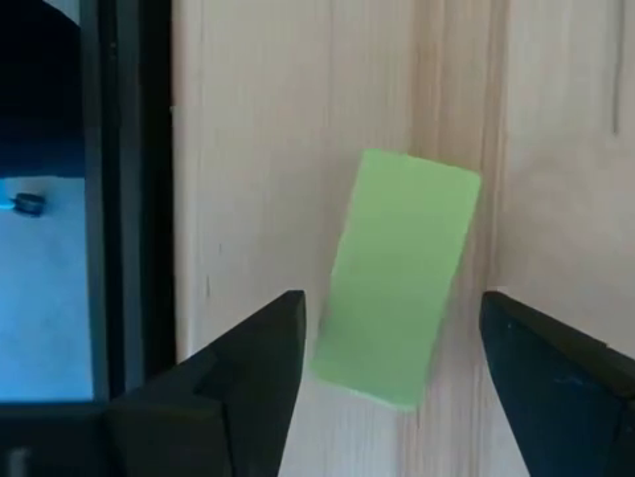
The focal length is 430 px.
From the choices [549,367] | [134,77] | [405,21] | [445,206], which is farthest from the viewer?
[134,77]

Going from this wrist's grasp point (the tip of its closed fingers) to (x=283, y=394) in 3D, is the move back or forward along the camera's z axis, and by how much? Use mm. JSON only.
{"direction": "back", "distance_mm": 25}

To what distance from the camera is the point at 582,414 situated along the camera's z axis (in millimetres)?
65

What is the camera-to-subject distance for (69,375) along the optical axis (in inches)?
43.86

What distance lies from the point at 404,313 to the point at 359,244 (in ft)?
0.065

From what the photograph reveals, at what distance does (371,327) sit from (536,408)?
4.0 cm

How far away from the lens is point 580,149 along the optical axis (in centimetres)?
10.8

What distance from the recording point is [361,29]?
125 millimetres

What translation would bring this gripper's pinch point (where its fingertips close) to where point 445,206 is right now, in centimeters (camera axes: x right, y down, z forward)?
(0.8, -2.6, -1.0)

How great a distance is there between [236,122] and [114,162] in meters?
0.042

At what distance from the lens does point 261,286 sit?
141mm

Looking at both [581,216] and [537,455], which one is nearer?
[537,455]

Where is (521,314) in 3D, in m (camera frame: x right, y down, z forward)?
(0.043, 0.016, 0.086)

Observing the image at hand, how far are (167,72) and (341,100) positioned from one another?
0.060m

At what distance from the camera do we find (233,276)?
144mm

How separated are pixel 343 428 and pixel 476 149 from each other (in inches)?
3.72

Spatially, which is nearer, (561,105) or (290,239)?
(561,105)

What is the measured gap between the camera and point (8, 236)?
3.691 feet

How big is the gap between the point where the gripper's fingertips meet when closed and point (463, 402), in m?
0.041

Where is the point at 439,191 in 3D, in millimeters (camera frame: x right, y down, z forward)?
(29, -11, 98)

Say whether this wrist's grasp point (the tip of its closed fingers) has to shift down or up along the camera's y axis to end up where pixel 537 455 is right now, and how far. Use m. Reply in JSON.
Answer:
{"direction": "down", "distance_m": 0.024}

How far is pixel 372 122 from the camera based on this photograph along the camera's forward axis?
0.412 ft

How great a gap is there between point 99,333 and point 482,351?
0.125 meters

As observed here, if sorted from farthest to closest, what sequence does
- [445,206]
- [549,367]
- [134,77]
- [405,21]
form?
[134,77] > [405,21] > [445,206] > [549,367]

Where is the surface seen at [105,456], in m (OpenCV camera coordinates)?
(-0.017, 0.018, 0.037)

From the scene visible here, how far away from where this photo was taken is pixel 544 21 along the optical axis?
0.109 metres

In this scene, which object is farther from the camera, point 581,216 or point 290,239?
point 290,239
